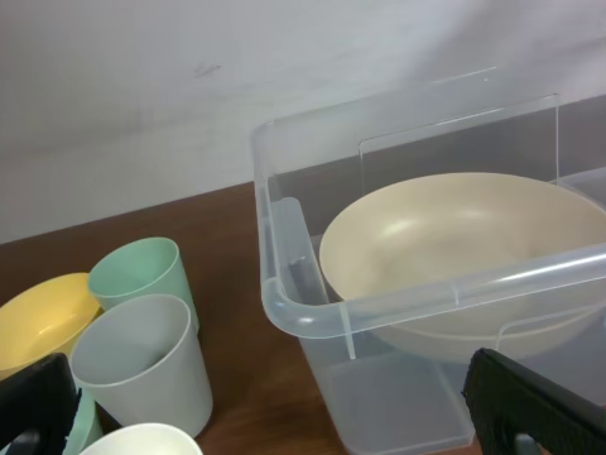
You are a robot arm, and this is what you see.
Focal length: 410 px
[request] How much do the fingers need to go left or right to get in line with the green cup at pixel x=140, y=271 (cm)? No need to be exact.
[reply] Left 12 cm.
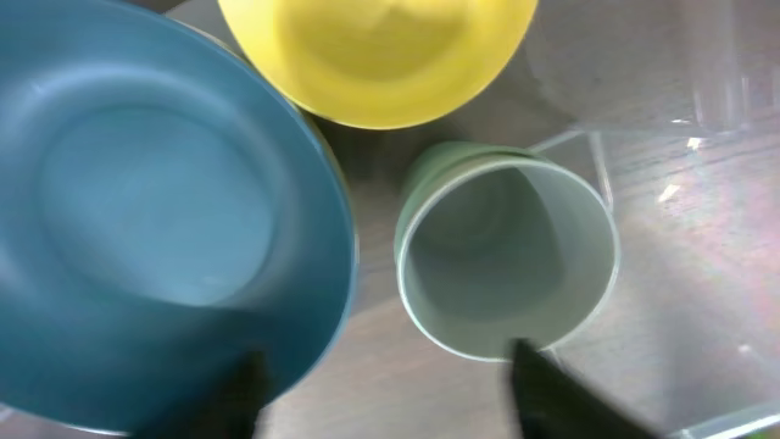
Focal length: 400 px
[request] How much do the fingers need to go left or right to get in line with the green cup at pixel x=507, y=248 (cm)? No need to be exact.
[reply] Right 7 cm.
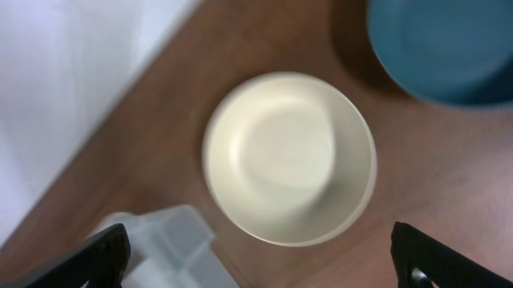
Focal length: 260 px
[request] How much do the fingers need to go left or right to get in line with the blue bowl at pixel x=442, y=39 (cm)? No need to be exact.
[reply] Right 22 cm.
